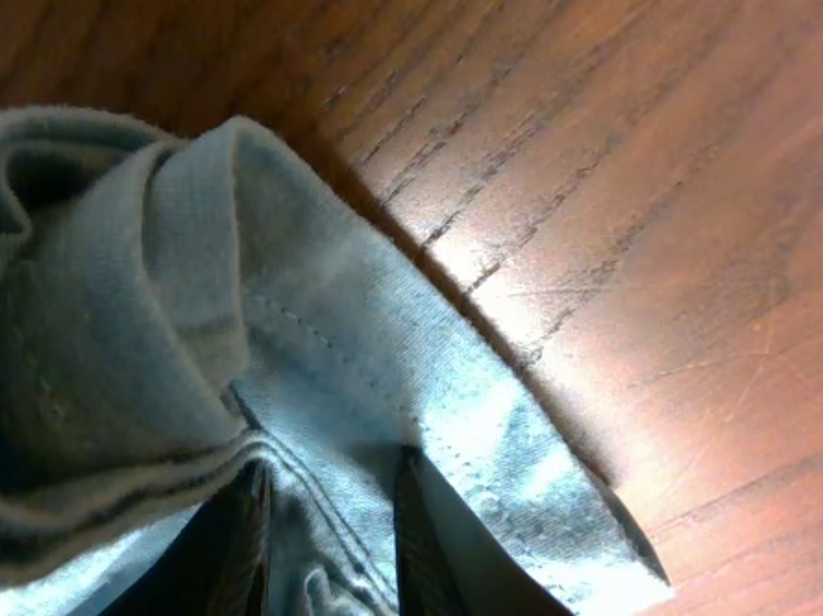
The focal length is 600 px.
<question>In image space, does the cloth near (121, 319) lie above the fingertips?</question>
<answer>Yes.</answer>
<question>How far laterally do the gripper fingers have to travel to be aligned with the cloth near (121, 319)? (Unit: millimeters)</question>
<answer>25 millimeters to the left.</answer>
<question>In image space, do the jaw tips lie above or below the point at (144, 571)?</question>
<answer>Above.</answer>
